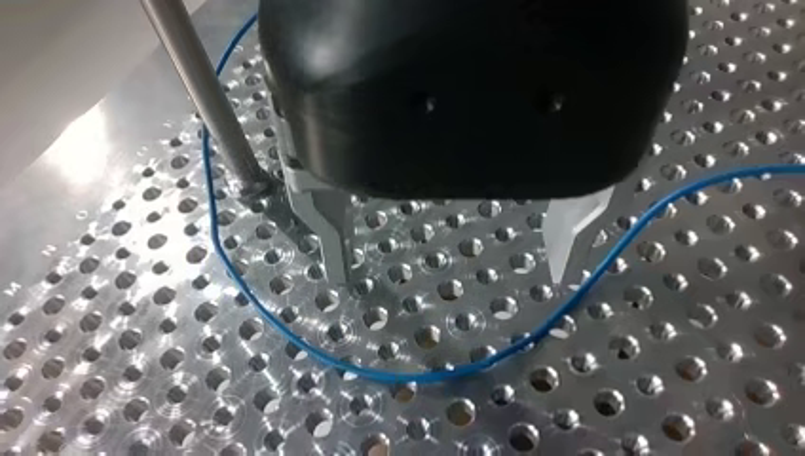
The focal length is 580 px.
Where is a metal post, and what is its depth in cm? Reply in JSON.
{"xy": [238, 149], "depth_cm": 22.7}
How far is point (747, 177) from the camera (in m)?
0.22
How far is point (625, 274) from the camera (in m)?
0.20
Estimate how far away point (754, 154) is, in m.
0.23
